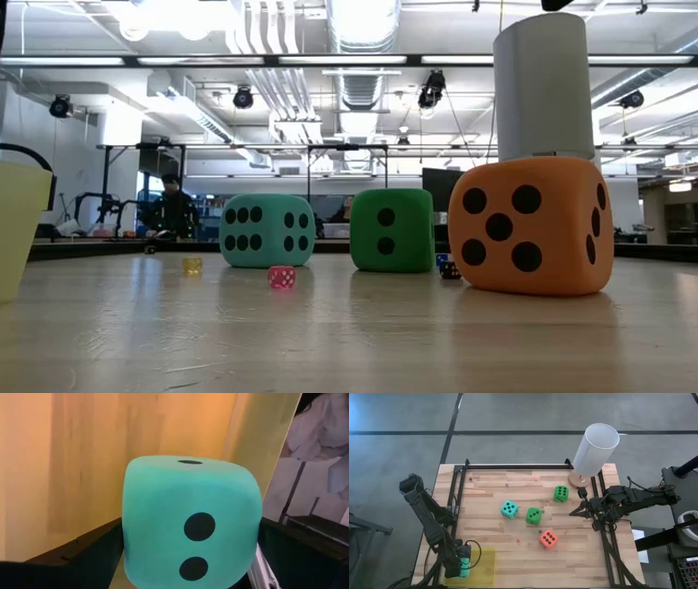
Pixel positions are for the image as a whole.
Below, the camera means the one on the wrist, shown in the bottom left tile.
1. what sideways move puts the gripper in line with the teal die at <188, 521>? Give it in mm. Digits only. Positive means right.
-4
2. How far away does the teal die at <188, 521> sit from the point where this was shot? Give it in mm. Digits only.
88
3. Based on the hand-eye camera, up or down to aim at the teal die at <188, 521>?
up
